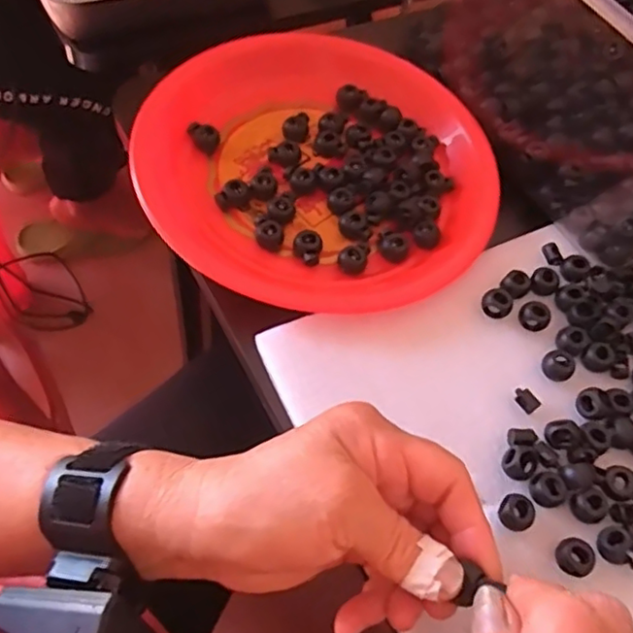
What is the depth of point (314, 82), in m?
0.396
